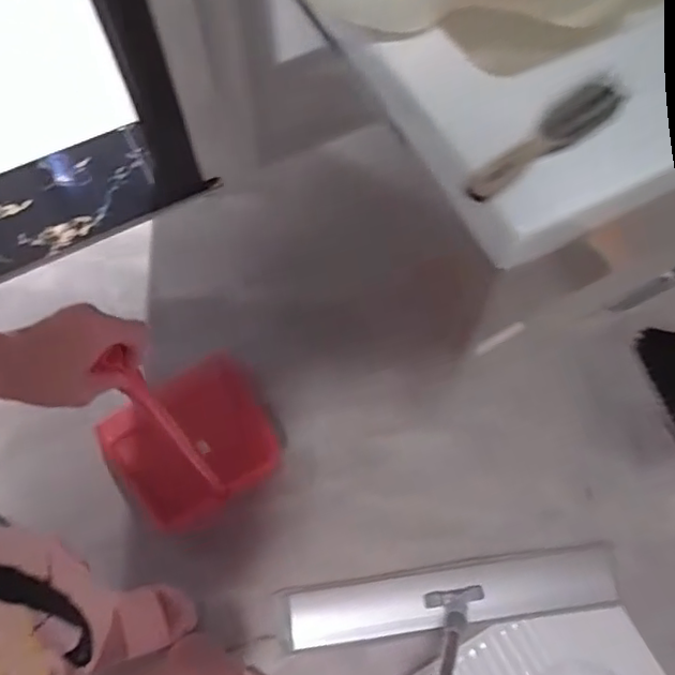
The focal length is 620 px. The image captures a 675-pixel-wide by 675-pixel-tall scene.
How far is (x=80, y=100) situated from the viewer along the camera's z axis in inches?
80.67

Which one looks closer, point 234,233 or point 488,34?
point 488,34

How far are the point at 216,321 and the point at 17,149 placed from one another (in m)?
1.254

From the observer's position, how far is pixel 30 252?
136.7 cm

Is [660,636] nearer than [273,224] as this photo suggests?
Yes

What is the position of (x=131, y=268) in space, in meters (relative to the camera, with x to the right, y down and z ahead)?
(-0.431, -0.144, 1.295)

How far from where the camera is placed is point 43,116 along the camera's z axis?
6.722 feet

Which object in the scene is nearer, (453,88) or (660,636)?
(453,88)

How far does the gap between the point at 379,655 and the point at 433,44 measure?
952mm

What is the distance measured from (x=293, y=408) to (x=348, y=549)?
0.304m

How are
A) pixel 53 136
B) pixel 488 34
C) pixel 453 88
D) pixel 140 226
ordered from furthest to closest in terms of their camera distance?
1. pixel 53 136
2. pixel 140 226
3. pixel 488 34
4. pixel 453 88

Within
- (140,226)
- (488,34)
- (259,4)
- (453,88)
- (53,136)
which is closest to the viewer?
(453,88)

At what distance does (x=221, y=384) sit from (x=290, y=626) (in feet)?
1.437

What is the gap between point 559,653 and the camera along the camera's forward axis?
3.470 ft

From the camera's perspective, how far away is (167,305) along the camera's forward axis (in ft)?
4.527

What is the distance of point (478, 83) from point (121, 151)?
1.139 meters

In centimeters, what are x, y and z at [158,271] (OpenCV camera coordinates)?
(-40.3, -14.8, 139.0)

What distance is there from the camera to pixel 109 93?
2057 millimetres

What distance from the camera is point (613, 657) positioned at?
106.9 cm

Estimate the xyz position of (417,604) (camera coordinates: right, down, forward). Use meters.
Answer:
(0.138, 0.463, 1.073)

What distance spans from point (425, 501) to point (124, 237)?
0.845m

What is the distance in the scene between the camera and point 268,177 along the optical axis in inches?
55.99

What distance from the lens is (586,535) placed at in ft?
3.673
